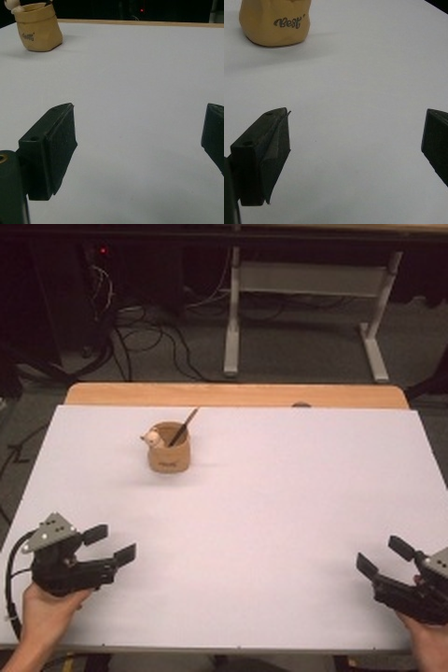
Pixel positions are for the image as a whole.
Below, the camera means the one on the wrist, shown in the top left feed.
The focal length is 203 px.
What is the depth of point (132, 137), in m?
0.20
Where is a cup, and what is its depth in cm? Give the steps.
Position in the image: (38, 27)
Edge pixels: (19, 33), (57, 21)
Size in the image = √((57 - 19)² + (33 - 21)²) = 40 px
Real size ≈ 7.9 cm
Depth = focal length · real size / size in the image = 203 · 7.9 / 40 = 40.1 cm
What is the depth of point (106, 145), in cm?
19.4
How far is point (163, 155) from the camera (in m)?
0.18
